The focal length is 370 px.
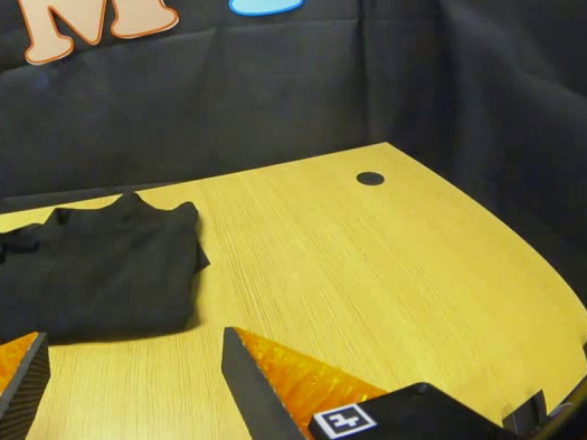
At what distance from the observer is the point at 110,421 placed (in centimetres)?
25.7

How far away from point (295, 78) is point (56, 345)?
74.5cm

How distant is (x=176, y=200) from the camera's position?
0.659m

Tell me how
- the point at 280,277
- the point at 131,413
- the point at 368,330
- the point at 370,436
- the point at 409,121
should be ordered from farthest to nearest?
the point at 409,121 → the point at 280,277 → the point at 368,330 → the point at 131,413 → the point at 370,436

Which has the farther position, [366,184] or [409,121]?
[409,121]

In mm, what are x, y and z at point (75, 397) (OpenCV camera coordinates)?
(-185, 201, 271)

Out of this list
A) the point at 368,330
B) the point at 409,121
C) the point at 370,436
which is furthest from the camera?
the point at 409,121

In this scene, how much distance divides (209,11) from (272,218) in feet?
1.697

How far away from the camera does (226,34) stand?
27.82 inches

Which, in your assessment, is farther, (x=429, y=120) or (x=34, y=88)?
(x=429, y=120)

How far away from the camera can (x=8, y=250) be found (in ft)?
1.523

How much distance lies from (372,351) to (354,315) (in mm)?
61

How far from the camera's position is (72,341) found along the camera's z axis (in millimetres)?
334

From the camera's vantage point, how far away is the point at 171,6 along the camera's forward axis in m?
0.642

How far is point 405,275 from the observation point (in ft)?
1.565

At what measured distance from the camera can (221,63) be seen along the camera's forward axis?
28.91 inches

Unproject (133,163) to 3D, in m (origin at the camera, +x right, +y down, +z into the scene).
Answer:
(-0.367, -0.154, 0.794)

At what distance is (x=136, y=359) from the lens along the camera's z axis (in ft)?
1.085

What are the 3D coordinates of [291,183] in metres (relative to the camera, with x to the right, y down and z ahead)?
(-0.002, -0.078, 0.708)

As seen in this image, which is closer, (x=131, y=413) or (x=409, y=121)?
(x=131, y=413)

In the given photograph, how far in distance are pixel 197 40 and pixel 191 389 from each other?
0.739m

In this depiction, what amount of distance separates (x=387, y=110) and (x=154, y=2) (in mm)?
606

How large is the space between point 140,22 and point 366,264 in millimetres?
684
